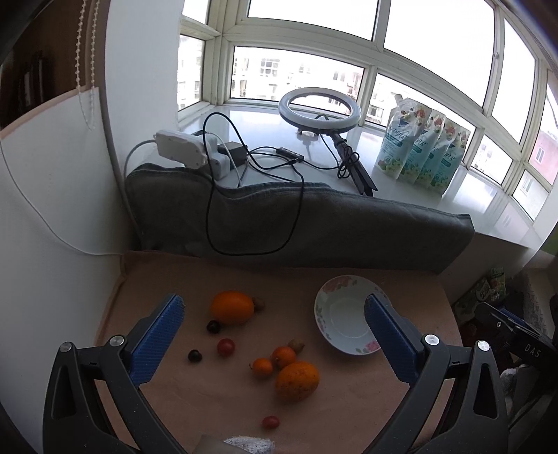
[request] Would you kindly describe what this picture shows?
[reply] Two dark gripper fingers with blue pads reach over a brown surface holding orange and dark red fruit-like items and a white dish, with a long grey cushion and a bright windowsill behind.
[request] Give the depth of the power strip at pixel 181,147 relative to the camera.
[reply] ~27.1 centimetres
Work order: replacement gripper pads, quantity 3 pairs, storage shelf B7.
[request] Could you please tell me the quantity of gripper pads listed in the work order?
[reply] 3 pairs
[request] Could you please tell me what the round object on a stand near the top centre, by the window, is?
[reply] It is a ring light on a small tripod stand.
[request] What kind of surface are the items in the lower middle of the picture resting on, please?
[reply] A flat tan or brown surface.
